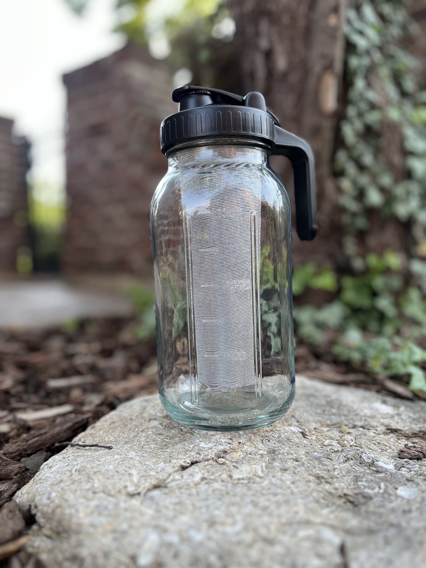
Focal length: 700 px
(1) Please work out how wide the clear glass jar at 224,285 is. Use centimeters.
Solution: That'd be about 10.5 centimeters.
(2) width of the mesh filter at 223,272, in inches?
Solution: Close to 2.2 inches.
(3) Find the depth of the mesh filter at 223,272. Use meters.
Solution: Approximately 0.535 meters.
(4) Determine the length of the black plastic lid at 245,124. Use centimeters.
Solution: 12.6 centimeters, roughly.
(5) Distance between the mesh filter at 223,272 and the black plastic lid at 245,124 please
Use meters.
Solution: About 0.111 meters apart.
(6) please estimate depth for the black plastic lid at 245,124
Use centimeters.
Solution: Roughly 50.8 centimeters.
